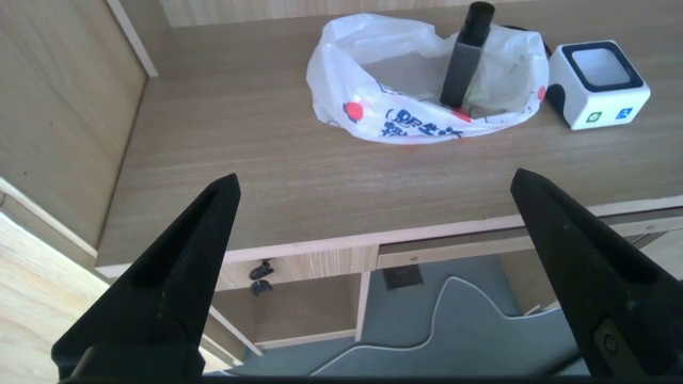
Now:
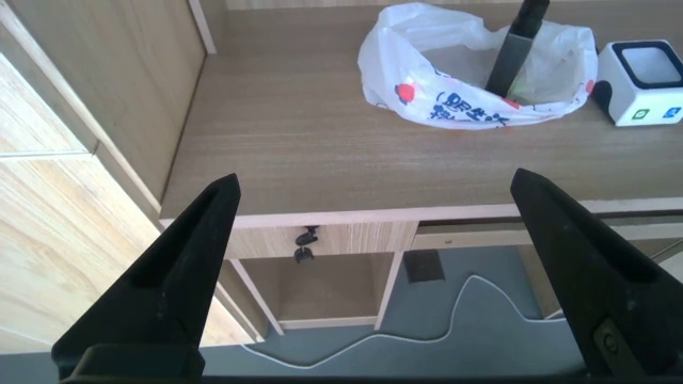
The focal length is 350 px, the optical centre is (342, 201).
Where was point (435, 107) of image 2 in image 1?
[386, 124]
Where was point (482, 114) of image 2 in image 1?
[435, 129]
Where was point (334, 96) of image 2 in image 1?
[284, 116]
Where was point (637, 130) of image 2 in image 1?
[592, 133]
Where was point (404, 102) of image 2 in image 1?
[354, 121]
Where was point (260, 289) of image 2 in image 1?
[229, 316]
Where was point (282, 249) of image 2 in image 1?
[240, 280]
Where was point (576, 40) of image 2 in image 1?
[526, 44]
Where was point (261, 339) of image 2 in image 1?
[240, 362]
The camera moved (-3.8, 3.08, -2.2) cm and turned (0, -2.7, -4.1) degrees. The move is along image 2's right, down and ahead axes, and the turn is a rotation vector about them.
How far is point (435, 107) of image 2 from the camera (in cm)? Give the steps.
Match in image 1: (386, 124)
Lens distortion: small
Without the rotation = (386, 124) rotated by (0, 2.7, 4.1) degrees = (408, 127)
Shift in x = 408 - 435 = -27 px
Pixels from centre = 408 - 342 = 66 px
Depth = (focal length * move right - pixels from centre * move ahead) / shift = (350 * (-3.8) - 66 * (-2.2)) / (-27) = (-1330 - (-145.2)) / (-27) = -1184.8 / (-27) = 43.9 cm
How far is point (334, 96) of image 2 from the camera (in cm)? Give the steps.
Match in image 1: (284, 116)
Lens distortion: small
Without the rotation = (284, 116) rotated by (0, 2.7, 4.1) degrees = (307, 113)
Shift in x = 307 - 334 = -27 px
Pixels from centre = 307 - 342 = -35 px
Depth = (focal length * move right - pixels from centre * move ahead) / shift = (350 * (-3.8) - (-35) * (-2.2)) / (-27) = (-1330 - 77) / (-27) = -1407 / (-27) = 52.1 cm
